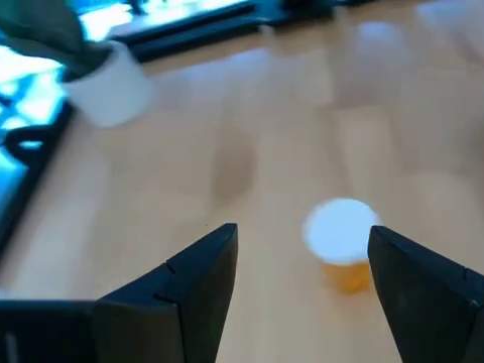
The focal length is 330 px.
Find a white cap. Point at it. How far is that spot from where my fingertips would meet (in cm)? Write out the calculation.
Where the fingertips would meet: at (305, 242), depth ≈ 11.0 cm
White cap: at (340, 221), depth ≈ 20.1 cm
Ahead = object depth - fingertip depth = 20.1 - 11.0 = 9.1 cm
Right of the fingertips ≈ 3.0 cm
Down from the fingertips ≈ 0.3 cm
Straight-line distance = √(ahead² + right² + down²) = √(9.1² + 3.0² + 0.3²) = 9.6 cm
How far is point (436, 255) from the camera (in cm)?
8.1
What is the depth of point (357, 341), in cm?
22.5
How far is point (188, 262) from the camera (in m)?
0.08
